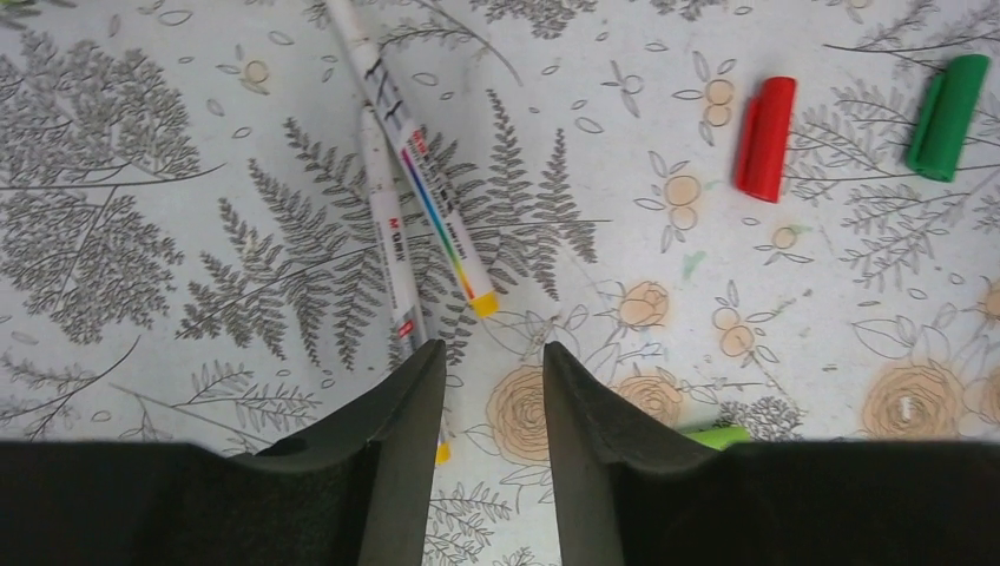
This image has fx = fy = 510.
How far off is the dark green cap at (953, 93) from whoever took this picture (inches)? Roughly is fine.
around 7 in
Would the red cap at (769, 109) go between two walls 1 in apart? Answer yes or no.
yes
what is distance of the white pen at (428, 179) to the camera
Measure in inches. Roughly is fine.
around 7 in
